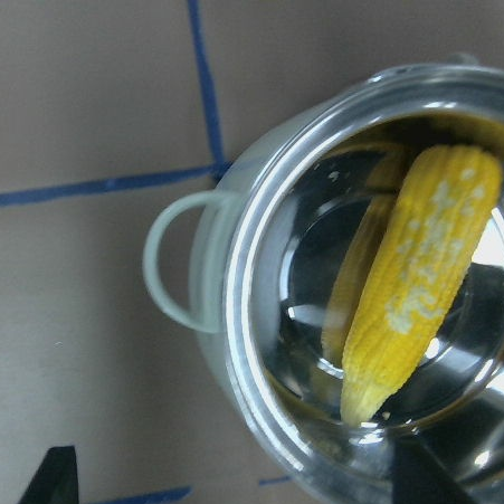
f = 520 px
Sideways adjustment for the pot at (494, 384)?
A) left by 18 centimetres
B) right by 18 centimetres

B

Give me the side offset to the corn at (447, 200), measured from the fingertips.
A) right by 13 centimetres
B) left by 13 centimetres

A

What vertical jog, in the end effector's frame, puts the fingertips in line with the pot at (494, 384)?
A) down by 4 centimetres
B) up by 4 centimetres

A

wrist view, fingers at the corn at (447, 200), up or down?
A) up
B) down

A

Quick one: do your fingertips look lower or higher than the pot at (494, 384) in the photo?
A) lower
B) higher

A

